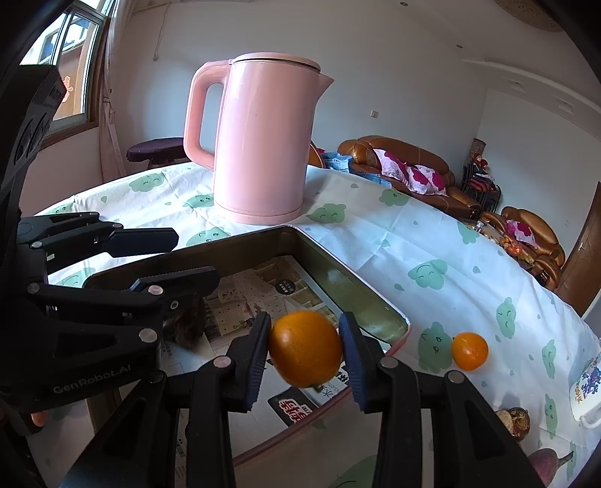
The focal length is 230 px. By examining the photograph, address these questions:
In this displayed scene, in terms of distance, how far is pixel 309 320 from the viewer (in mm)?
102

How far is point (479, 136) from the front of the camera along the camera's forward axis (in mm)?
2950

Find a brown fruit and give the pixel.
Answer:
(514, 422)

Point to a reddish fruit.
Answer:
(548, 463)

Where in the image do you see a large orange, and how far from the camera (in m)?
(305, 348), 0.093 m

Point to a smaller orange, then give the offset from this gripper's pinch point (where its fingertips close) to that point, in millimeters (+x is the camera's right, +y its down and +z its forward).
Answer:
(470, 350), offset (149, 46, 25)

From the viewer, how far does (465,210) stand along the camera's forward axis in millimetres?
2450

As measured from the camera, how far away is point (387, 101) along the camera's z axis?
2260mm

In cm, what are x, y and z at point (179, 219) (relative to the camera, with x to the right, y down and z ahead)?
(-16.9, -5.4, 28.2)

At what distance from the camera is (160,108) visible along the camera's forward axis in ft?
4.970

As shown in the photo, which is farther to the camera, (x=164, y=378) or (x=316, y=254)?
(x=316, y=254)

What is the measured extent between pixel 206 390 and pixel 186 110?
239.2 centimetres

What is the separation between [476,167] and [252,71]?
418.7cm

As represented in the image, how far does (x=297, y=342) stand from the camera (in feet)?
0.312

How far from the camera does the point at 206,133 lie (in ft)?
5.925

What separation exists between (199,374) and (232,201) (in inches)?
10.23

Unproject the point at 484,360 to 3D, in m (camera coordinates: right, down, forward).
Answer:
(0.167, 0.094, 0.147)

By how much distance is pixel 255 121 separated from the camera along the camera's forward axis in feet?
0.763

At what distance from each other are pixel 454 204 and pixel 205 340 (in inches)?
120.77

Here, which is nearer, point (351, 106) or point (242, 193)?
point (242, 193)
